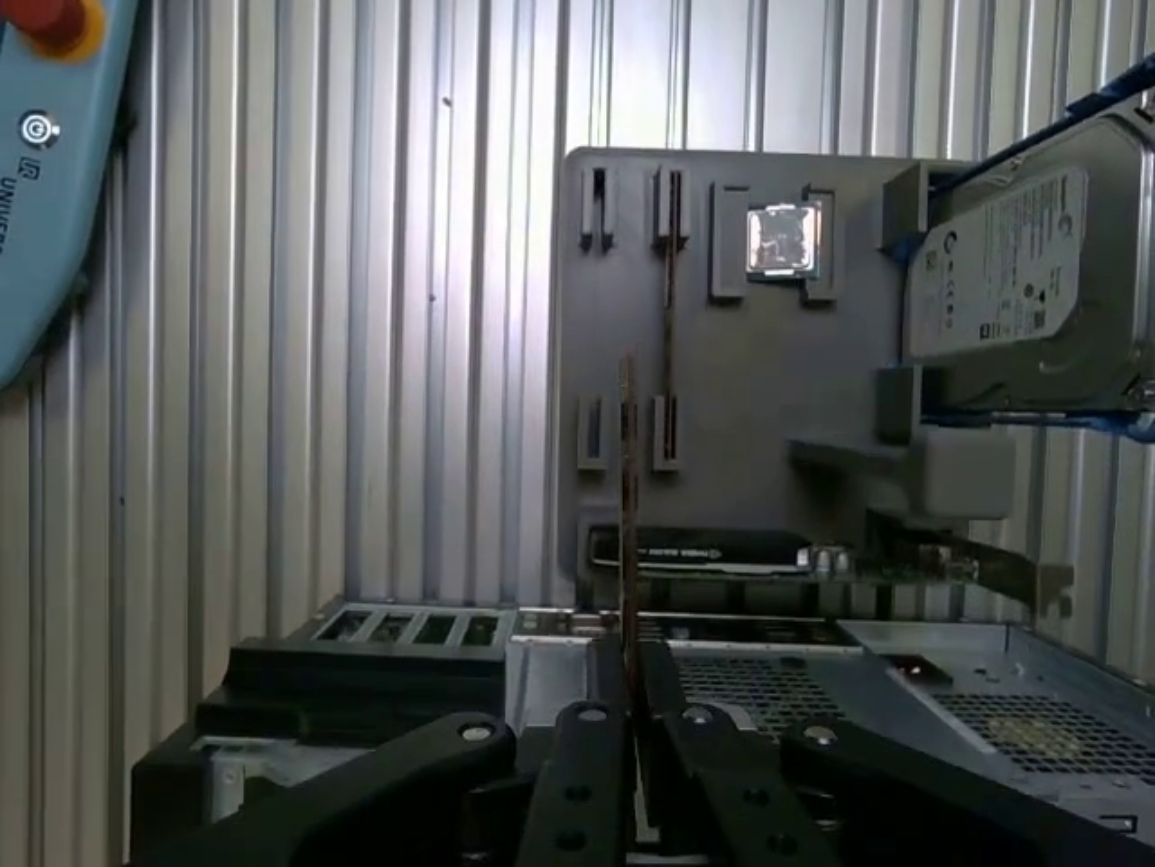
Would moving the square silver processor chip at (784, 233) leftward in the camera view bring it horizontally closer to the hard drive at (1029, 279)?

No.

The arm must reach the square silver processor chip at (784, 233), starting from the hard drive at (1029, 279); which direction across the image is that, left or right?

Left.

